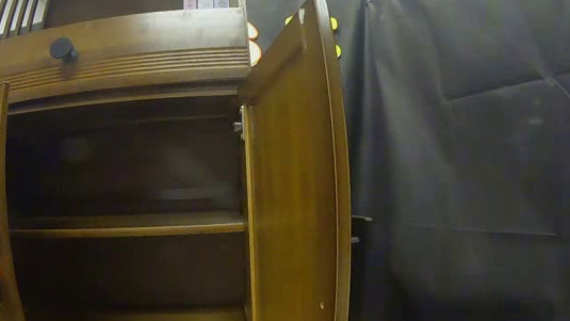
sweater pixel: Not in this picture
pixel of the wooden shoe cabinet: [123, 57]
